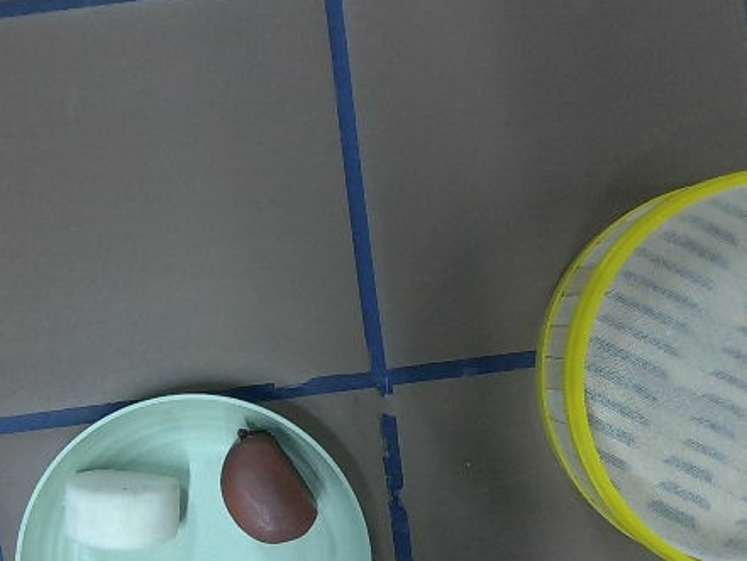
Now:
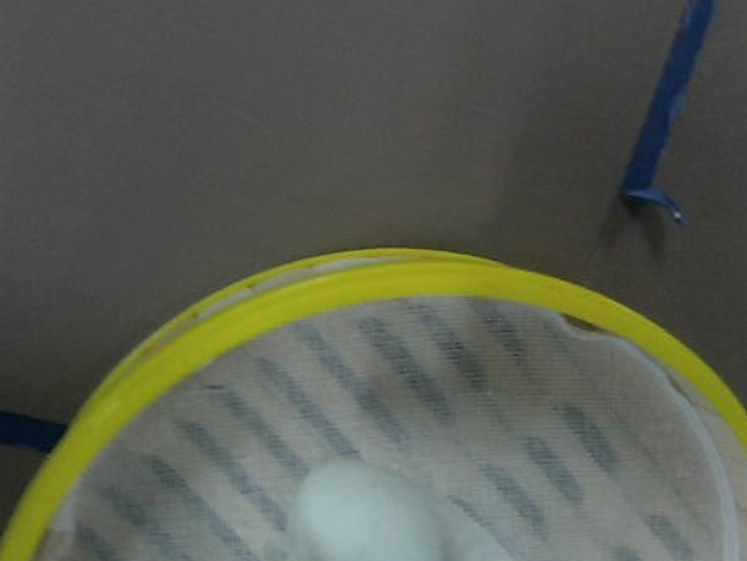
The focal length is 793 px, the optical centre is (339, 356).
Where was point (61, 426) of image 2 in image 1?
[532, 351]
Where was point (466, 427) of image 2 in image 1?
[738, 257]
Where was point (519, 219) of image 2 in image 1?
[711, 156]
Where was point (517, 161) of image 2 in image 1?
[697, 129]
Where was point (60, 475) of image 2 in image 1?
[579, 330]
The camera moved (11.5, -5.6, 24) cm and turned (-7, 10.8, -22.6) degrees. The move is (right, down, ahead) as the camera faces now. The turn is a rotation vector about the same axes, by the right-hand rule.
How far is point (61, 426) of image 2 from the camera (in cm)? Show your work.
In image 1: (532, 351)
Lens distortion: small
With the camera's turn undone = (532, 351) rotated by (7, -10.8, 22.6) degrees = (389, 302)
Parallax in x = 389 − 61 = 328 px
Pixels from centre = 389 − 339 = 50 px
Depth = (focal length × move right − pixels from centre × move ahead) / parallax = (793 × 11.5 − 50 × 24) / 328 = (9119.5 − 1200) / 328 = 7919.5 / 328 = 24.1 cm
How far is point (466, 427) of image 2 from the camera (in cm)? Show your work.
In image 1: (738, 257)
Lens distortion: small
With the camera's turn undone = (738, 257) rotated by (7, -10.8, 22.6) degrees = (596, 294)
Parallax in y = 294 − 427 = -133 px
Pixels from centre = 294 − 356 = -62 px
Depth = (focal length × move down − pixels from centre × move ahead) / parallax = (793 × (-5.6) − (-62) × 24) / (-133) = (-4440.8 − (-1488)) / (-133) = -2952.8 / (-133) = 22.2 cm
